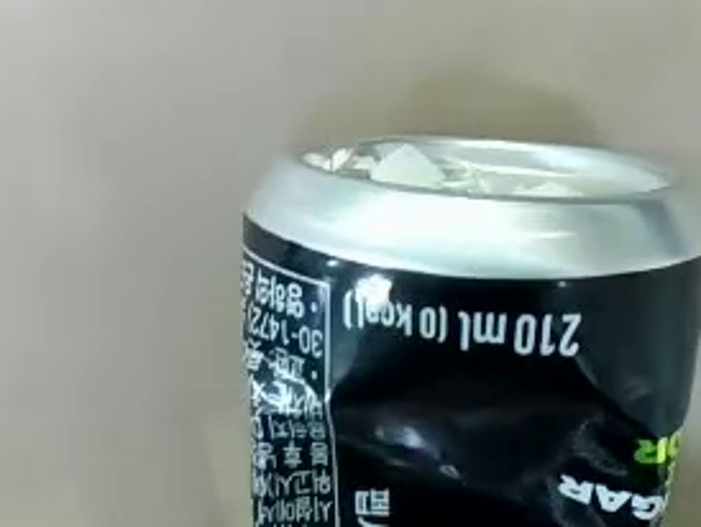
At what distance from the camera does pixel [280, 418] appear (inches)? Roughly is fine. 4 in.
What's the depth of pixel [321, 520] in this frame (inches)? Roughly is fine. 4 in.
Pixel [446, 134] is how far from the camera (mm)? 125 mm.
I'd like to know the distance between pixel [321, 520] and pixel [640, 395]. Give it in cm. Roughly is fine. 4 cm.
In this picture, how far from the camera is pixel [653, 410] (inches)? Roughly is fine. 4 in.
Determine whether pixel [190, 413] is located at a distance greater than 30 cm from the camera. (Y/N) N.
